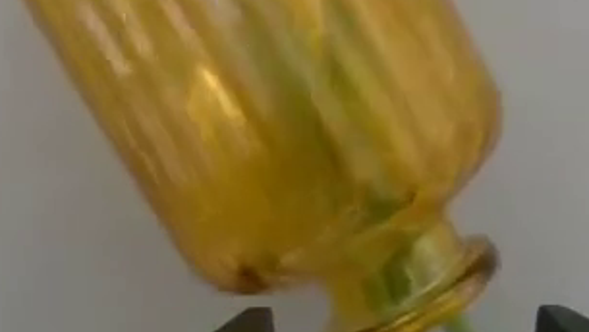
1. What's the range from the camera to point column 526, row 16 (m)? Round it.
0.14
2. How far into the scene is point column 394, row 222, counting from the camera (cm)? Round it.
10
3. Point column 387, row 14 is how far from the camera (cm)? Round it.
10
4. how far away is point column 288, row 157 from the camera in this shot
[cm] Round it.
10
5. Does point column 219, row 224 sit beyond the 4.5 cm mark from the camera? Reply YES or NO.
YES
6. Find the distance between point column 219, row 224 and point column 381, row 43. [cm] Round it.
4
